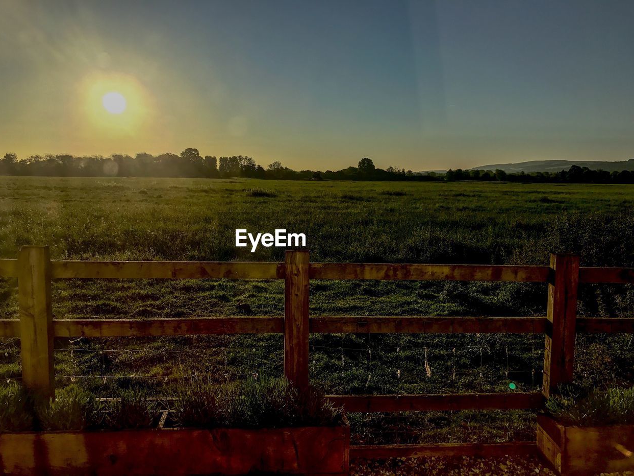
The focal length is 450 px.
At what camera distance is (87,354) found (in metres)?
7.44

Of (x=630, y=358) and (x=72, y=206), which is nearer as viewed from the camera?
(x=630, y=358)

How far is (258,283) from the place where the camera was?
42.5 ft

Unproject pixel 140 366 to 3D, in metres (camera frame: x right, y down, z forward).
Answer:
(-2.77, 2.02, 7.13)

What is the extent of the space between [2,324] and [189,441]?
6.31ft

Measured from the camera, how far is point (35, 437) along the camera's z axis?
343 cm

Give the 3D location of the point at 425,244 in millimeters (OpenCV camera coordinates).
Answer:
(4192, 267, 17554)

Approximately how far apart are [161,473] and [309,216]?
80.2 ft

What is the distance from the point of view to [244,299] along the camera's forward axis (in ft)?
37.1

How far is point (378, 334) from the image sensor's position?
28.7ft

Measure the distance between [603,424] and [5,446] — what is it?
4742mm

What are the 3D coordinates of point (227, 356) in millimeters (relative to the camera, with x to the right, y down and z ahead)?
(-1488, 1969, 7583)

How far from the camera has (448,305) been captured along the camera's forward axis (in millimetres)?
11013

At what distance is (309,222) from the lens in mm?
24218

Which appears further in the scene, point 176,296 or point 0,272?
point 176,296

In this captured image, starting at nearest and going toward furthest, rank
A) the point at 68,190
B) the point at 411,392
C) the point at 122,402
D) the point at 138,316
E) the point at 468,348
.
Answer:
1. the point at 122,402
2. the point at 411,392
3. the point at 468,348
4. the point at 138,316
5. the point at 68,190

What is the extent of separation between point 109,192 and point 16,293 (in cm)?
4073

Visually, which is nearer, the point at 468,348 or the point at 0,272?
the point at 0,272

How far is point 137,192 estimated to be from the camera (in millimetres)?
49625

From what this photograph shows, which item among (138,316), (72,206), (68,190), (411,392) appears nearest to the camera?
(411,392)

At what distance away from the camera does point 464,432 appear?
5.32 metres

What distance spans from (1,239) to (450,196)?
4189 centimetres

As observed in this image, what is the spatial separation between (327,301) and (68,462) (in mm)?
8112
